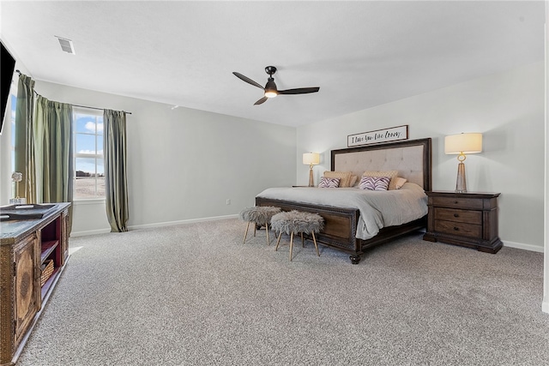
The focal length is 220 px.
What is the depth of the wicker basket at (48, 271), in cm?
198.1
